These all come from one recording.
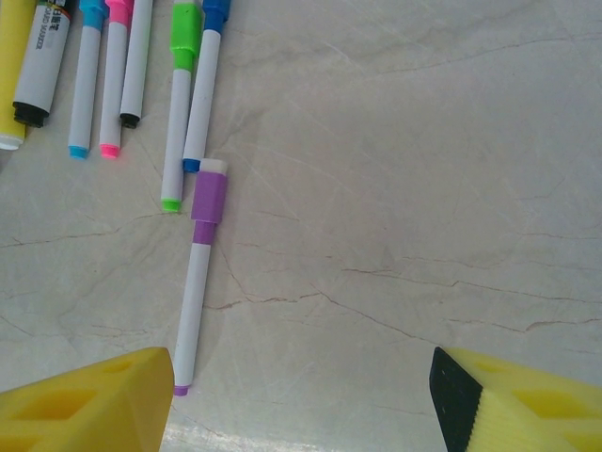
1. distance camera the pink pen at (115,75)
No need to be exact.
~19 cm
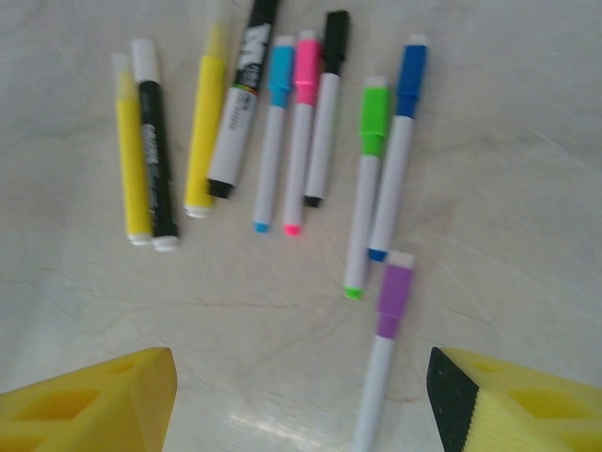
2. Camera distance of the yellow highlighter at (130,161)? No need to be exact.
~24 cm
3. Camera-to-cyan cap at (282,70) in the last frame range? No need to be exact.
~21 cm
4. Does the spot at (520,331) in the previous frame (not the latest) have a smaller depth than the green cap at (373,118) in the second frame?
yes
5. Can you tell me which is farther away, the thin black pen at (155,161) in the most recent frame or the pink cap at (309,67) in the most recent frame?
the thin black pen
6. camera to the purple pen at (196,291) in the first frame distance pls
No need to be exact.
~18 cm
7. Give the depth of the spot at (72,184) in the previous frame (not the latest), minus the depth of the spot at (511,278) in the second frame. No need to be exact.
4 cm
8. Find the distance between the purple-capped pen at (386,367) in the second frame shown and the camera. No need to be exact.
~18 cm
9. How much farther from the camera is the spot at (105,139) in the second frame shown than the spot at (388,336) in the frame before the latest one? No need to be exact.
10 cm
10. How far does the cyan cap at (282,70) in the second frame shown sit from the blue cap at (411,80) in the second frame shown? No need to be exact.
~7 cm
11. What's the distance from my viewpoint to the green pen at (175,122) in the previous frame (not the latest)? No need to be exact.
~19 cm
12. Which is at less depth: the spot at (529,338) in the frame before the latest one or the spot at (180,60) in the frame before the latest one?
the spot at (529,338) in the frame before the latest one
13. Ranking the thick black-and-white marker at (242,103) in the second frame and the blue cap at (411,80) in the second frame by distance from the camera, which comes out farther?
the thick black-and-white marker
